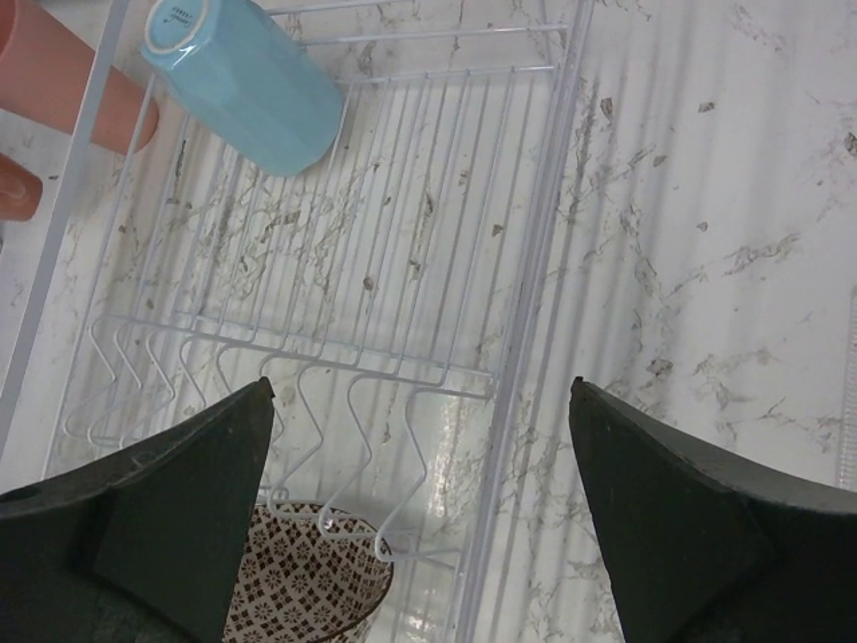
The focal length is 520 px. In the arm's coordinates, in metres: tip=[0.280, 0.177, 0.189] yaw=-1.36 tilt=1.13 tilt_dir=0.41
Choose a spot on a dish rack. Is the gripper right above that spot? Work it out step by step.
Dish rack: pixel (367, 281)
Spot straight below the gripper: (535, 418)
Error right in the image ~ -0.111 m
Error up in the image ~ 0.095 m
Image right, in the arm's axes = (cos(yaw), sin(yaw)) = (cos(-1.36), sin(-1.36)) = (0.209, -0.978)
Image up, in the arm's axes = (-sin(yaw), cos(yaw)) = (0.978, 0.209)
Move = error right * image right + error up * image up = -0.111 * (0.209, -0.978) + 0.095 * (0.978, 0.209) = (0.070, 0.128) m
Goal = tip + move = (0.280, 0.177) + (0.070, 0.128) = (0.350, 0.305) m
Distance to move = sqrt(0.070**2 + 0.128**2) = 0.146 m
Lined up (within 0.02 m)? 0.146 >= 0.02, so no
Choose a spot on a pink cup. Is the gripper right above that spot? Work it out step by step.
Pink cup: pixel (46, 63)
Spot straight below the gripper: (535, 418)
Error right in the image ~ -0.319 m
Error up in the image ~ 0.254 m
Image right, in the arm's axes = (cos(yaw), sin(yaw)) = (cos(-1.36), sin(-1.36)) = (0.209, -0.978)
Image up, in the arm's axes = (-sin(yaw), cos(yaw)) = (0.978, 0.209)
Move = error right * image right + error up * image up = -0.319 * (0.209, -0.978) + 0.254 * (0.978, 0.209) = (0.182, 0.365) m
Goal = tip + move = (0.280, 0.177) + (0.182, 0.365) = (0.462, 0.542) m
Distance to move = sqrt(0.182**2 + 0.365**2) = 0.408 m
Lined up (within 0.02 m)? 0.408 >= 0.02, so no
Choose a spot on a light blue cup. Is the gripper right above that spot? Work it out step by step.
Light blue cup: pixel (228, 63)
Spot straight below the gripper: (535, 418)
Error right in the image ~ -0.137 m
Error up in the image ~ 0.191 m
Image right, in the arm's axes = (cos(yaw), sin(yaw)) = (cos(-1.36), sin(-1.36)) = (0.209, -0.978)
Image up, in the arm's axes = (-sin(yaw), cos(yaw)) = (0.978, 0.209)
Move = error right * image right + error up * image up = -0.137 * (0.209, -0.978) + 0.191 * (0.978, 0.209) = (0.158, 0.174) m
Goal = tip + move = (0.280, 0.177) + (0.158, 0.174) = (0.438, 0.351) m
Distance to move = sqrt(0.158**2 + 0.174**2) = 0.235 m
Lined up (within 0.02 m)? 0.235 >= 0.02, so no
